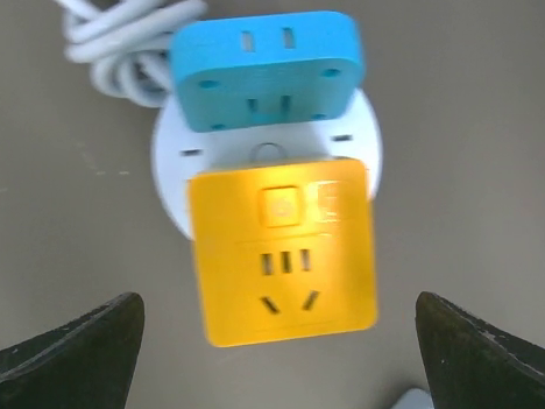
Q1. Please work out how wide the blue plug is. Use a full sentence.
A1. The blue plug measures 61 mm across.

